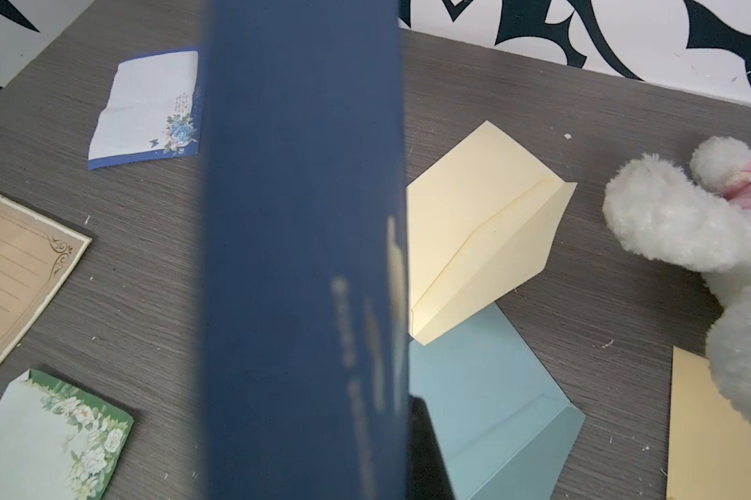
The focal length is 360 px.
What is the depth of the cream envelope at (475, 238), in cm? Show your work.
True size ≈ 14.7 cm
Edges: (422, 174), (515, 286)
Size in the image = sqrt((515 - 422)^2 + (286 - 174)^2) = 146 px
Depth = focal length * true size / size in the image = 360 * 14.7 / 146 = 36.2 cm
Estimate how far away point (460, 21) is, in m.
0.482
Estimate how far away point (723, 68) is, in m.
0.424
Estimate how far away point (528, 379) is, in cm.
29.3
